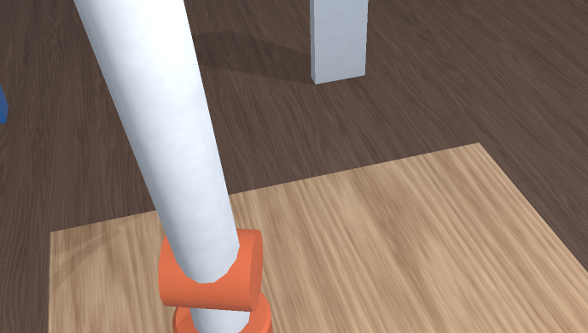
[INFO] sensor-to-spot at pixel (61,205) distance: 1.84 meters
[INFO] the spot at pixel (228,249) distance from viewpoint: 0.54 meters
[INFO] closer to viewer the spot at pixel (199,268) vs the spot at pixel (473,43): the spot at pixel (199,268)
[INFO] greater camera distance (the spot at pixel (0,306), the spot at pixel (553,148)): the spot at pixel (553,148)
